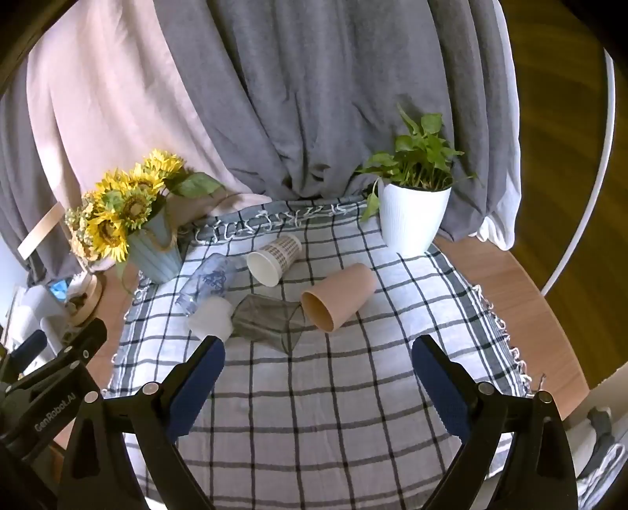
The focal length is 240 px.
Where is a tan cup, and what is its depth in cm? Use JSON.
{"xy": [338, 296], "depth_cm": 33.1}
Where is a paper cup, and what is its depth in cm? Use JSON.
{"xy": [271, 261], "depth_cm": 39.9}
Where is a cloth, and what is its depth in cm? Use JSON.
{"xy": [336, 424], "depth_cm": 26.1}
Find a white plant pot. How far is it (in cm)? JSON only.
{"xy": [411, 215], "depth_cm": 38.8}
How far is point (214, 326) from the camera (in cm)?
32.0
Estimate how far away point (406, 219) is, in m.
0.397
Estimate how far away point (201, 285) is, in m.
0.374
